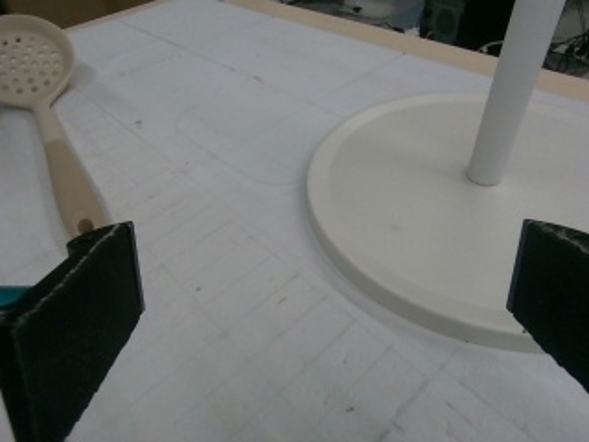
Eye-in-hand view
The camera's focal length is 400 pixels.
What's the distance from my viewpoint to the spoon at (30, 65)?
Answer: 37.6 centimeters
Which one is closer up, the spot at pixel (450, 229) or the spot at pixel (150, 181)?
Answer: the spot at pixel (450, 229)
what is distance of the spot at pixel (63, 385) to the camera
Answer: 6.4 centimeters
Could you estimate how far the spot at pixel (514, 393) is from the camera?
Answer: 15.7 centimeters
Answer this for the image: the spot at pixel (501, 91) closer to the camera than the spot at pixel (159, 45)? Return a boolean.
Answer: true
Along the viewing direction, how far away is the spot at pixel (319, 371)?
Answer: 16.9 centimeters
